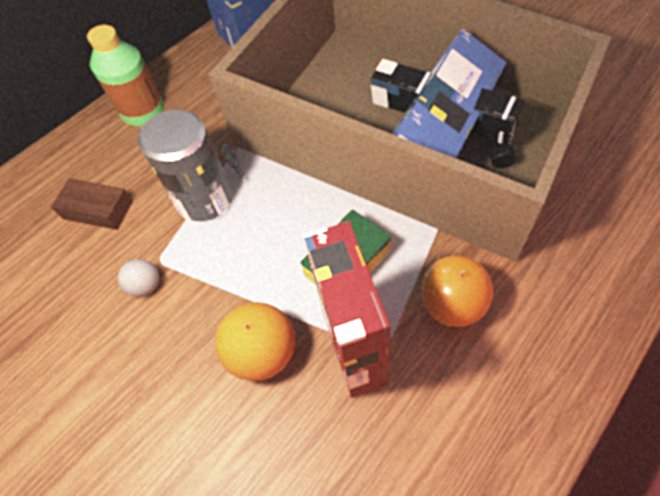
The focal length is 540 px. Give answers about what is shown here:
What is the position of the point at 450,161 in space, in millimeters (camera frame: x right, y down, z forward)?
(120, -87, 522)

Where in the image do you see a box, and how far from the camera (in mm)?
[351,307], 404 mm

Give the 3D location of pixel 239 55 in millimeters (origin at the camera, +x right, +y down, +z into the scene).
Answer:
(-97, -216, 616)

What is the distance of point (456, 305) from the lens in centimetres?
51.3

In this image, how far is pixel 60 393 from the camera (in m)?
0.57

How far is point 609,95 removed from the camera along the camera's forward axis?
703mm

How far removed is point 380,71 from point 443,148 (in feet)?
0.49

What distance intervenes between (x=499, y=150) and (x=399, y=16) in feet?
0.77

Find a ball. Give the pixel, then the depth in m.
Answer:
(137,277), 0.584 m

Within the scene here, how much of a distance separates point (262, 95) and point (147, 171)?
20.2 centimetres

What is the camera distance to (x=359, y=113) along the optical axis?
0.71 meters

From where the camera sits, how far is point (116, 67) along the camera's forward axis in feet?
2.17

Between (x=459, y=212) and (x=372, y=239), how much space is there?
0.325ft

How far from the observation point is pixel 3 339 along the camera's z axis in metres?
0.60

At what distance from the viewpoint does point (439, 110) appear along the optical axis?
1.959 ft

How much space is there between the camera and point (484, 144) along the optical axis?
26.55 inches
